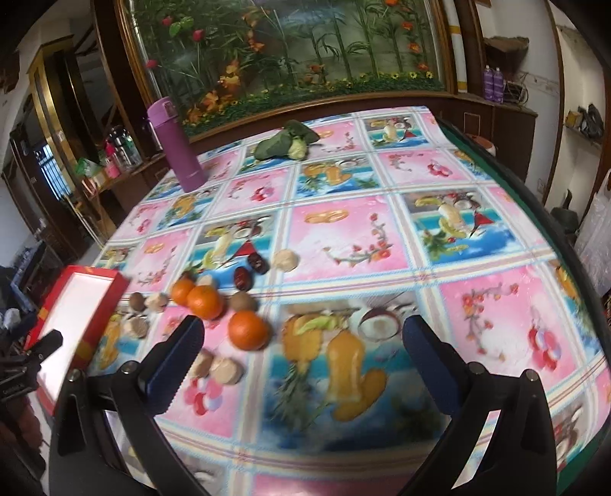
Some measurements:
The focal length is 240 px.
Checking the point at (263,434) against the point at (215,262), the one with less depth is the point at (263,434).
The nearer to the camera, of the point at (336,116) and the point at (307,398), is the point at (307,398).
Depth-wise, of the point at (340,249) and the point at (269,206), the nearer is the point at (340,249).
